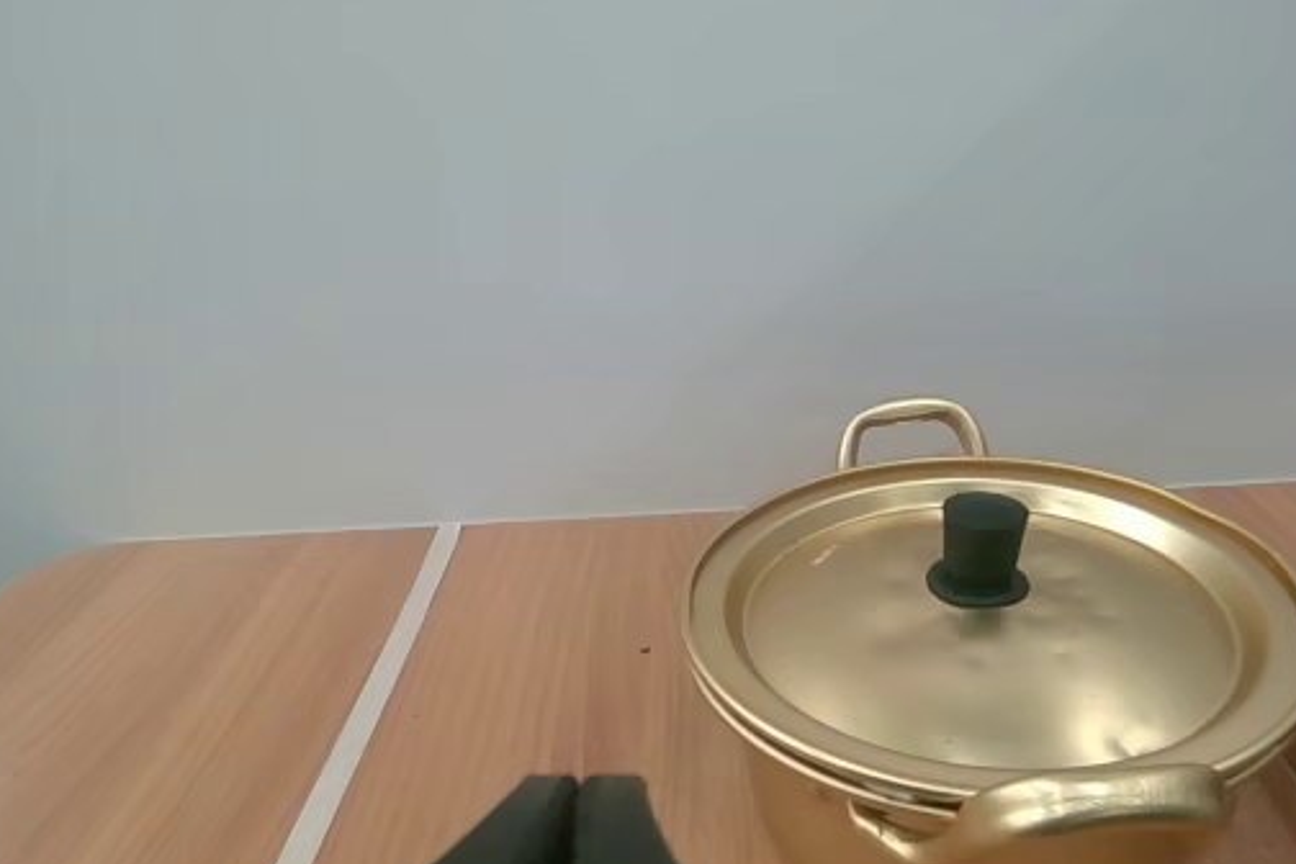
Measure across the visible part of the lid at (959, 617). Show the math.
Real span ≈ 17.0 cm
Edge pixels: (730, 524), (1278, 747)
Apparent span = √((1278 − 730)² + (747 − 524)²) = 592 px
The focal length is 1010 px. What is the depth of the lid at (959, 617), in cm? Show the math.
Distance = focal length × real span / apparent span = 1010 × 17.0 / 592 = 29.0 cm
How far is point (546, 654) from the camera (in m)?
0.403
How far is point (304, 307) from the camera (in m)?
0.454
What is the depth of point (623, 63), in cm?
39.7
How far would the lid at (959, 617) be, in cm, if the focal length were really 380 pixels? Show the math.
Distance = focal length × real span / apparent span = 380 × 17.0 / 592 = 10.9 cm
